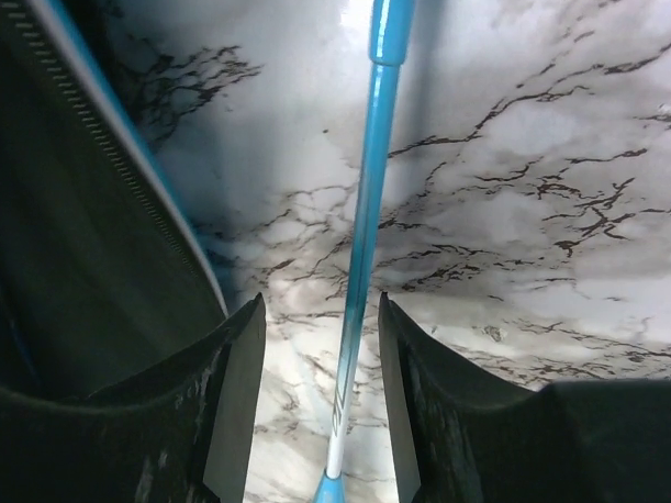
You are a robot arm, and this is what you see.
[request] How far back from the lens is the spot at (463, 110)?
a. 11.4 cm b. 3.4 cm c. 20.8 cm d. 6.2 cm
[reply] a.
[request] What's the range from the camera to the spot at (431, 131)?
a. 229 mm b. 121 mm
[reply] b.
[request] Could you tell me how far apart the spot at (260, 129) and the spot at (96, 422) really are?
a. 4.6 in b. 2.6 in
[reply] a.
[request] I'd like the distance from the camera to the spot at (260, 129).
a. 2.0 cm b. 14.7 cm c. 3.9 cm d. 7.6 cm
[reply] b.
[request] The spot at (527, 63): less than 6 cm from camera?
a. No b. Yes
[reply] a.
